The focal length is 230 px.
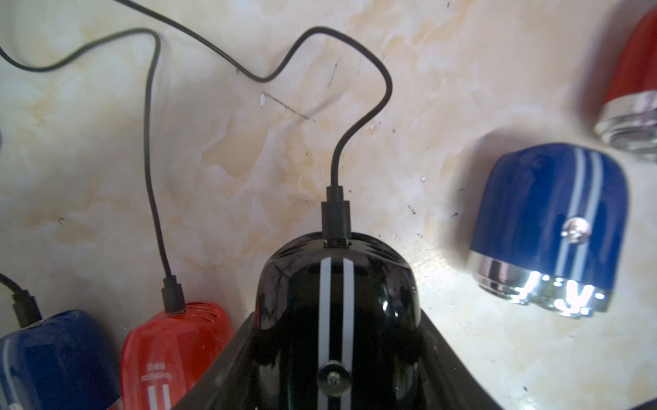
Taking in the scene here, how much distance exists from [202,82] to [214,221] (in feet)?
0.252

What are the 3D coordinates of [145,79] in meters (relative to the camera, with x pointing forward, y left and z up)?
(0.136, 0.110, 0.066)

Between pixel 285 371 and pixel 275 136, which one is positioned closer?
pixel 285 371

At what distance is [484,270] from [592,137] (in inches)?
3.73

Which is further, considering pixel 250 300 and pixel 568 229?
pixel 250 300

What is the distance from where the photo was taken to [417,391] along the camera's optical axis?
72mm

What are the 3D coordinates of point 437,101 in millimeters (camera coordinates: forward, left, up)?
(128, -59, 50)

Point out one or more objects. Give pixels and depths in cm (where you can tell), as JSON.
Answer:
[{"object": "corded red shaver", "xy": [174, 355], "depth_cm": 10.8}, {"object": "black shaver", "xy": [334, 284], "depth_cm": 6.7}, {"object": "plug", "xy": [336, 216]}]

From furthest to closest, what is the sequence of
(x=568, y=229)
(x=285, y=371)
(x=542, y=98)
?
(x=542, y=98)
(x=568, y=229)
(x=285, y=371)

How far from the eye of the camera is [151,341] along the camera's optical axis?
0.110 meters

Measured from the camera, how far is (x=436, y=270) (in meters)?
0.130

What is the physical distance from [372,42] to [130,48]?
5.64 inches

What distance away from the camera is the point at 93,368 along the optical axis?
4.87 inches

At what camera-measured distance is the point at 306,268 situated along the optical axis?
0.069 metres

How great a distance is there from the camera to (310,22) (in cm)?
13.0

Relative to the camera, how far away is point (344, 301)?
0.218 ft

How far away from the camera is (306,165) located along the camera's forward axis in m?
0.132

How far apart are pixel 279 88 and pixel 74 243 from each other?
0.155m
